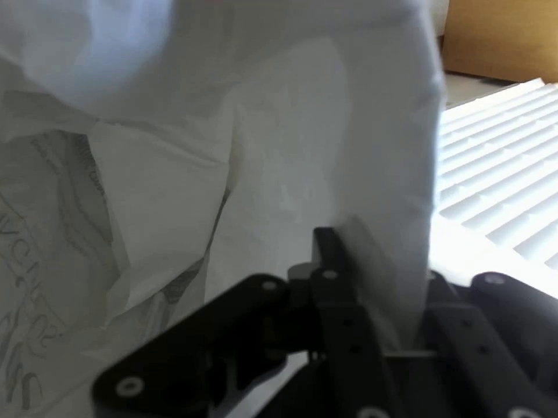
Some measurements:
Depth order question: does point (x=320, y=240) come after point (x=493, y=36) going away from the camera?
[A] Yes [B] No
[B] No
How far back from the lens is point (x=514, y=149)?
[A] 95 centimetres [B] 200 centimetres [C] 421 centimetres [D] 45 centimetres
[A] 95 centimetres
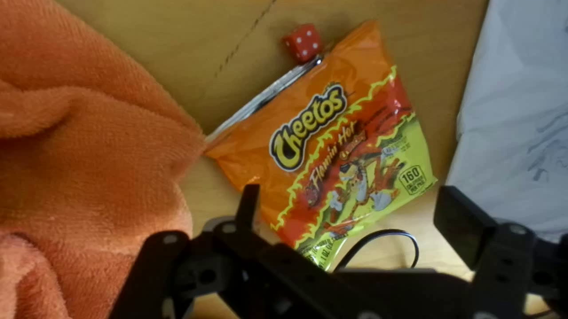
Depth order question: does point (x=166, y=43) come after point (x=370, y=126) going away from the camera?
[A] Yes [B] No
[B] No
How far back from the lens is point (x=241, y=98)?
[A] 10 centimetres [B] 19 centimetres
[B] 19 centimetres
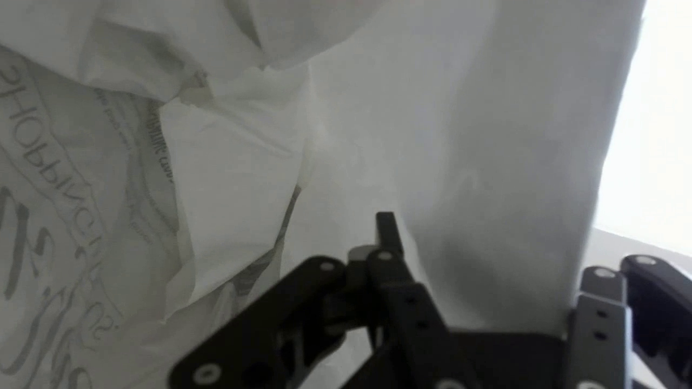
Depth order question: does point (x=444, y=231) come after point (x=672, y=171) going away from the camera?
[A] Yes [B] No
[B] No
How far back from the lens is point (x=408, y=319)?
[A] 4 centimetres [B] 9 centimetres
[B] 9 centimetres
